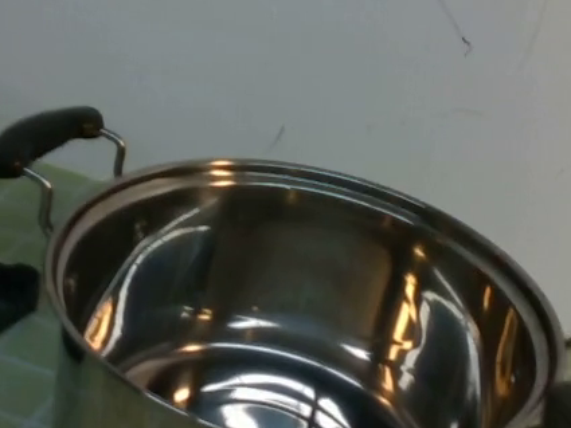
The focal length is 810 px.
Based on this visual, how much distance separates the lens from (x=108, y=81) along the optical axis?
640mm

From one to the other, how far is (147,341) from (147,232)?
0.063m

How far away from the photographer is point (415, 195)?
0.613 m

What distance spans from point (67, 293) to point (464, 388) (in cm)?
20.5

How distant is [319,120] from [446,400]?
9.92 inches

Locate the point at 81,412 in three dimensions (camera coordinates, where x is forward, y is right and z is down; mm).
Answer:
(310, -78, 76)

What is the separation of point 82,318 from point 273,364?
13.4 centimetres

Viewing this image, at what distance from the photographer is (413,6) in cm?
55.2

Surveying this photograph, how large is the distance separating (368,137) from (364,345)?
0.609 ft

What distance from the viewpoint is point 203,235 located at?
1.491ft

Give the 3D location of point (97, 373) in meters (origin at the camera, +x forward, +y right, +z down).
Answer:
(0.294, -0.068, 0.058)

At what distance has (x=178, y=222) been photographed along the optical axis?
443 millimetres

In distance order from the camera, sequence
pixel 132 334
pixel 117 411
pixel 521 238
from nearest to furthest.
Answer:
pixel 117 411 → pixel 132 334 → pixel 521 238

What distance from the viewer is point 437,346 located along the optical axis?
44.4cm

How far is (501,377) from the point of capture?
385 mm

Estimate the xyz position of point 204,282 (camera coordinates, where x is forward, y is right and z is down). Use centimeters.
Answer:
(46.5, -4.6, 3.9)

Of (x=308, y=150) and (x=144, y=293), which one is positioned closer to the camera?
(x=144, y=293)

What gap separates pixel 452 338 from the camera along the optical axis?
0.435 metres

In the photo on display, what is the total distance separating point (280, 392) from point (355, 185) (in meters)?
0.127

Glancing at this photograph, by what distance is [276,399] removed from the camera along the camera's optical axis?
18.29 inches

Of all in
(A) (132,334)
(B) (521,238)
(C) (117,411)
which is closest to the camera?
(C) (117,411)

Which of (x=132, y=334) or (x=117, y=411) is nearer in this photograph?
(x=117, y=411)

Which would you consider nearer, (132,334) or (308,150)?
(132,334)
